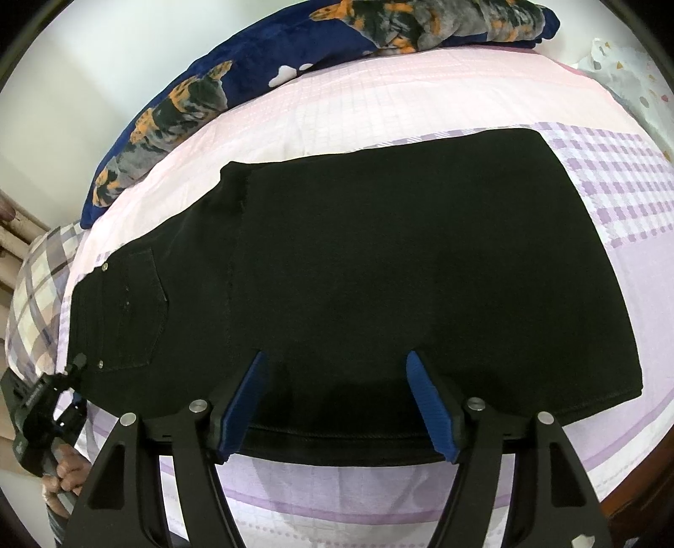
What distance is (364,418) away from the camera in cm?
11.0

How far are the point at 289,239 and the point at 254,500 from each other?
168mm

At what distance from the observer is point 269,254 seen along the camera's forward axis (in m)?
0.154

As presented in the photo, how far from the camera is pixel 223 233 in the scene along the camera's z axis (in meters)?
0.176

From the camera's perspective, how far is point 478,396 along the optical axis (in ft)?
0.323

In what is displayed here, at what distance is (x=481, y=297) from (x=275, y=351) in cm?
11.0

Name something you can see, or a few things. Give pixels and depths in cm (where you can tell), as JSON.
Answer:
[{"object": "back pocket", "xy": [139, 312], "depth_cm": 18.6}, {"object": "bed", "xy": [421, 106], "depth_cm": 20.2}, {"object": "navy printed blanket", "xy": [253, 63]}, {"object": "black jeans", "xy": [379, 270], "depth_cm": 13.1}]

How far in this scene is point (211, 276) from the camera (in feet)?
0.546

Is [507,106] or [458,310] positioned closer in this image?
[458,310]

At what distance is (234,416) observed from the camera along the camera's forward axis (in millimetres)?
73

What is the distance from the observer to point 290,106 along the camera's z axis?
27.1 centimetres

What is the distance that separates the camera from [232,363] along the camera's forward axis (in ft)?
0.461

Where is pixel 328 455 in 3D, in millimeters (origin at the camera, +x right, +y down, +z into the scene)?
(-3, 83, 108)

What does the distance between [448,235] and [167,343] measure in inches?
8.02

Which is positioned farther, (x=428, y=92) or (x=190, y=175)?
(x=190, y=175)

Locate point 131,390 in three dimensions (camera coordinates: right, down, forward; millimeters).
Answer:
(-177, 91, 160)

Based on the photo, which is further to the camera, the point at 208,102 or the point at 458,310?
the point at 208,102

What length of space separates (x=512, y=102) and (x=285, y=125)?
0.256 m
